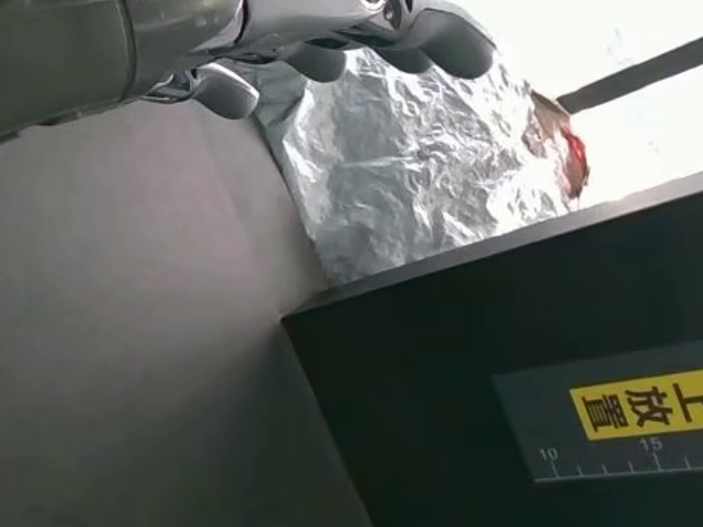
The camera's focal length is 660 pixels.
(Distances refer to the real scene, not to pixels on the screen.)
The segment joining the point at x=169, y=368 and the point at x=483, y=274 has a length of 13 cm.
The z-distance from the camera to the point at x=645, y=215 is 23 cm.
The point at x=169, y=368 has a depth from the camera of 26 cm.
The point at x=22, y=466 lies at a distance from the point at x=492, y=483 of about 18 cm.
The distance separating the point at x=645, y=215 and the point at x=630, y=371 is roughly 6 cm.
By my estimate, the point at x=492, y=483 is 29 cm from the camera.
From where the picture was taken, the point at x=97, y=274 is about 24 cm away.
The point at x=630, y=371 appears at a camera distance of 24 cm.
